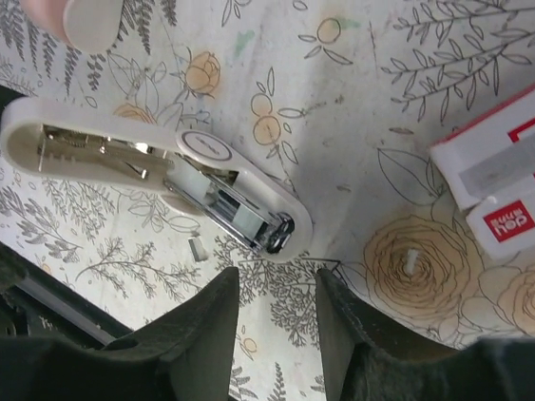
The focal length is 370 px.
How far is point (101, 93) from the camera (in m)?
0.19
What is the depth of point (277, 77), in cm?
14.1
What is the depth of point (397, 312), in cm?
14.0
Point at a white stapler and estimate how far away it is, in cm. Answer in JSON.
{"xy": [50, 138], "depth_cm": 11.9}
